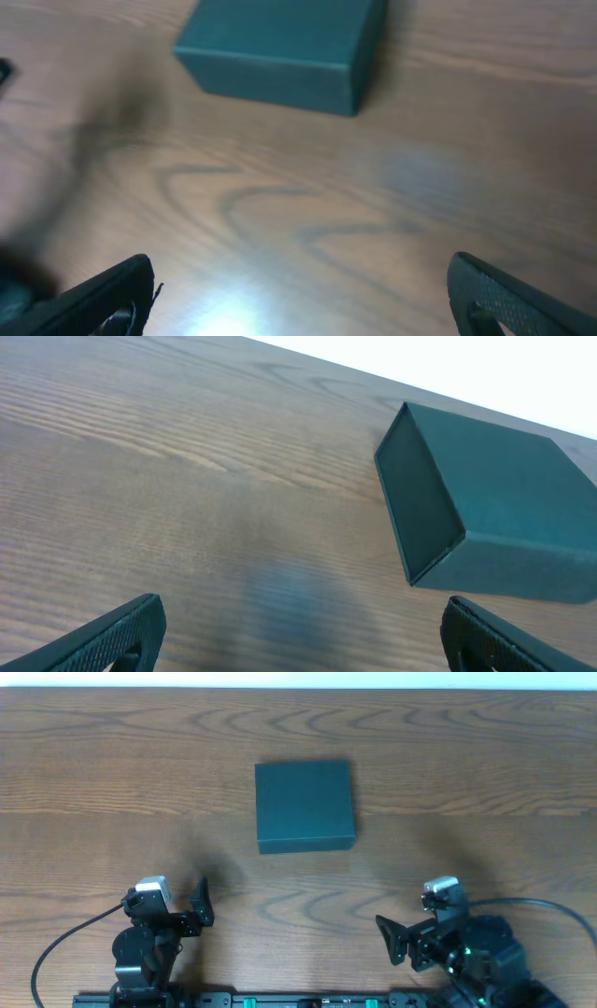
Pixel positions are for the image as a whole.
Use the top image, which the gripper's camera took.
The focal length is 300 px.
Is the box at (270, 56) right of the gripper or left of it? Hmm, left.
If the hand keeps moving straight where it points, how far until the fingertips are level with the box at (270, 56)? Still 0.235m.
